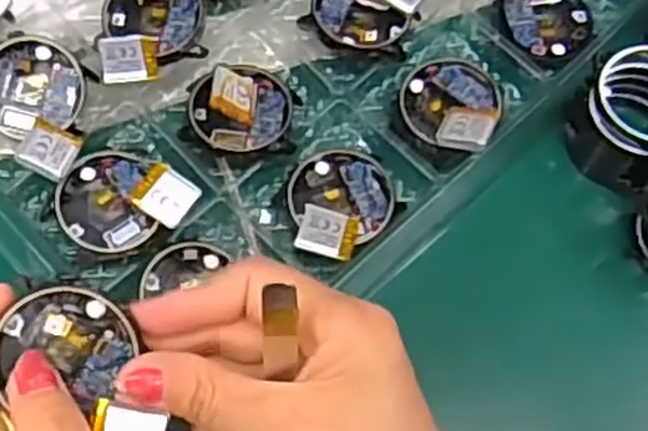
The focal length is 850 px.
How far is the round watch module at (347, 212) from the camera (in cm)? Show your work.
Endpoints: (340, 149), (340, 261)
Actual size ≈ 4.7 cm
Apparent size = 261 - 149 = 112 px
Depth = focal length · actual size / apparent size = 850 · 4.7 / 112 = 35.7 cm
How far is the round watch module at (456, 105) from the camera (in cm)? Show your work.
Endpoints: (396, 105), (503, 105)
Actual size ≈ 4.6 cm
Apparent size = 503 - 396 = 107 px
Depth = focal length · actual size / apparent size = 850 · 4.6 / 107 = 36.5 cm
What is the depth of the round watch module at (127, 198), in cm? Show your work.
Endpoints: (53, 197), (201, 197)
Actual size ≈ 6.2 cm
Apparent size = 201 - 53 = 148 px
Depth = focal length · actual size / apparent size = 850 · 6.2 / 148 = 35.6 cm
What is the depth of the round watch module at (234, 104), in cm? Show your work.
Endpoints: (186, 108), (294, 108)
Actual size ≈ 4.6 cm
Apparent size = 294 - 186 = 108 px
Depth = focal length · actual size / apparent size = 850 · 4.6 / 108 = 36.2 cm
